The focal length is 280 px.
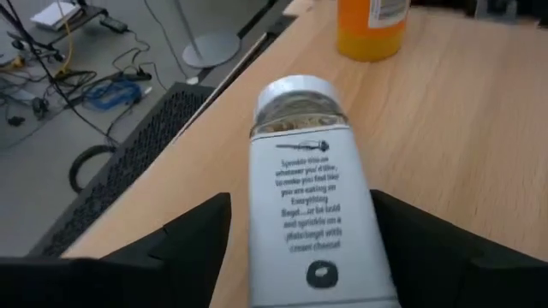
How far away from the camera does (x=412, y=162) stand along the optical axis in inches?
5.53

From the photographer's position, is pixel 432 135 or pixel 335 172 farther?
pixel 432 135

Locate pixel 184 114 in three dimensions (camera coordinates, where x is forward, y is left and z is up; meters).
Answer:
(0.688, 0.228, 0.106)

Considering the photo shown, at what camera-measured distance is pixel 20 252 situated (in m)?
1.169

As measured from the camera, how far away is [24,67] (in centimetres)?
205.1

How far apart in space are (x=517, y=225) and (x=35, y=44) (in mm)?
2783

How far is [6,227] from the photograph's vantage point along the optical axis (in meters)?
1.255

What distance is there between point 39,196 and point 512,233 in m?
1.757

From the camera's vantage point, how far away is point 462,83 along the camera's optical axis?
0.168m

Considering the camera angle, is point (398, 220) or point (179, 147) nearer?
point (398, 220)

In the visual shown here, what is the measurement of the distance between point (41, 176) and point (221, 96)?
1698mm

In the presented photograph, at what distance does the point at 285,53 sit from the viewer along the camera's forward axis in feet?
0.687

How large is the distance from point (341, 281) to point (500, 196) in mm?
98

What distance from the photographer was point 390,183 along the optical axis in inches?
5.34

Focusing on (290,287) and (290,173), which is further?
(290,173)

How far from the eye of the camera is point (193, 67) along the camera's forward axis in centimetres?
176.3

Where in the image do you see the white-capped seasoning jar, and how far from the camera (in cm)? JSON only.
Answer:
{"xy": [310, 201], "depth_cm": 9.1}

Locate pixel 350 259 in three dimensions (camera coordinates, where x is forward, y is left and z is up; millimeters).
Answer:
(80, -21, -30)
